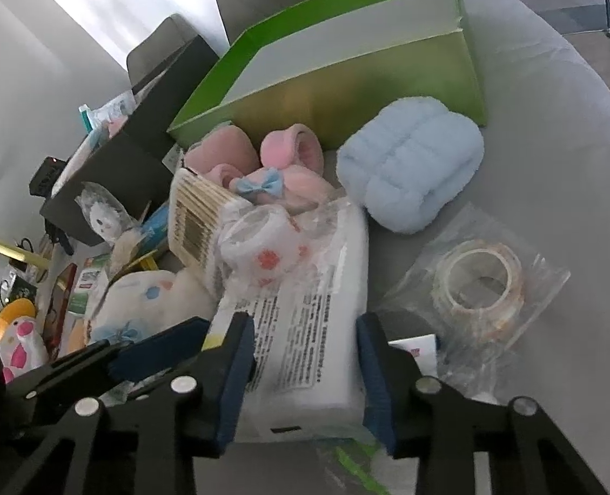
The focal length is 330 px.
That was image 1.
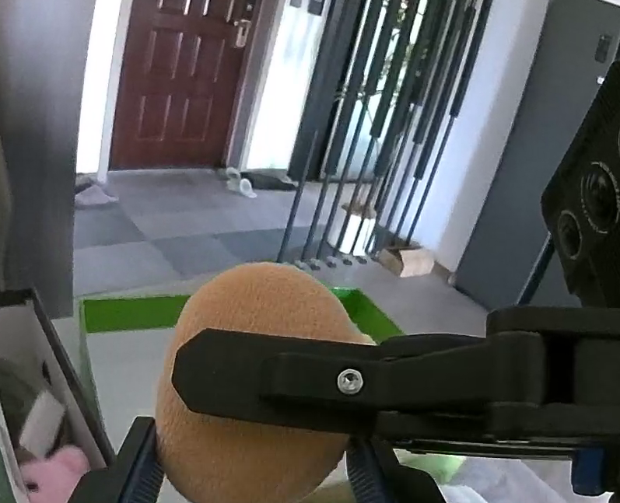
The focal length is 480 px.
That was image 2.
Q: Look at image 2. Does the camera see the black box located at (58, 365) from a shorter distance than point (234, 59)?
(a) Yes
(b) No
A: a
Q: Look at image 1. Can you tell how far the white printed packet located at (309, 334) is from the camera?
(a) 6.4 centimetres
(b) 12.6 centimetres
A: b
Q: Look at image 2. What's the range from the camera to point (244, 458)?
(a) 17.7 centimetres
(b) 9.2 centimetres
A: b
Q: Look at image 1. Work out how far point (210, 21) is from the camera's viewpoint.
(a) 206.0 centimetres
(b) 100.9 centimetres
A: b
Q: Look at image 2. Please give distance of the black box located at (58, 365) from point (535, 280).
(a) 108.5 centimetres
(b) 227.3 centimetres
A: b
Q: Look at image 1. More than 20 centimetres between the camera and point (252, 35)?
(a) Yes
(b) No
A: a
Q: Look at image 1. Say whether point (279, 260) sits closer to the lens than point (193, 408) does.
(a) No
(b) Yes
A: a
